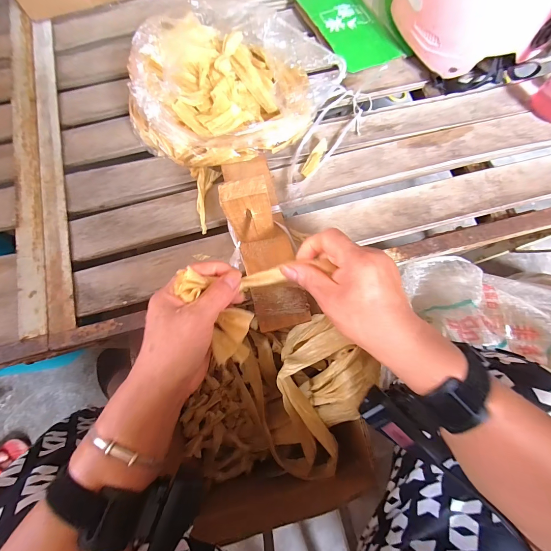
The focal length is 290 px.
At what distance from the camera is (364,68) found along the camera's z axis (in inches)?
17.02

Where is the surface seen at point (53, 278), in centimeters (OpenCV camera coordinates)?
(-28.3, 0.3, 35.6)

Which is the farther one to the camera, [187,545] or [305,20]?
[305,20]

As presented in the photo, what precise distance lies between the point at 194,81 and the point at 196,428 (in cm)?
54.2

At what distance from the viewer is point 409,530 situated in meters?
0.30

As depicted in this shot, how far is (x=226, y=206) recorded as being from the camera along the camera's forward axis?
9.83 inches

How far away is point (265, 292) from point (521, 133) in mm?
427

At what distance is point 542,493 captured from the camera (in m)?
0.20

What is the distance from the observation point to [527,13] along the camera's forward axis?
1.166 feet

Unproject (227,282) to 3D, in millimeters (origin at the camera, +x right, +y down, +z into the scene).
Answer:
(-43, 6, 255)

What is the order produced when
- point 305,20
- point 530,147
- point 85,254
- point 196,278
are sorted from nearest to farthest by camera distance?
point 196,278
point 85,254
point 530,147
point 305,20

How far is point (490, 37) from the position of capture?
0.38m

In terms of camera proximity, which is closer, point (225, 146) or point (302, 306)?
point (302, 306)

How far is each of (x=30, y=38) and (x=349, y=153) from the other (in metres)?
0.57

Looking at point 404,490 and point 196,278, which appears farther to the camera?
point 404,490

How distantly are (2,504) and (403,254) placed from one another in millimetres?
476

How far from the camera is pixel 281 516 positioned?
0.37 m

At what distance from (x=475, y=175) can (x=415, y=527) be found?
41.8cm

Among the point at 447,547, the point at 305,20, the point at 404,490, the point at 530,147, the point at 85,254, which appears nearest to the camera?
the point at 447,547

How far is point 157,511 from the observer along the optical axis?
0.23 m

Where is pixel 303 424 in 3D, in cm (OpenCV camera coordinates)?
(4.4, 23.4, 45.5)

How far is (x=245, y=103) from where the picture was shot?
347 mm

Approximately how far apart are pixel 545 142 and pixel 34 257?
70.7cm
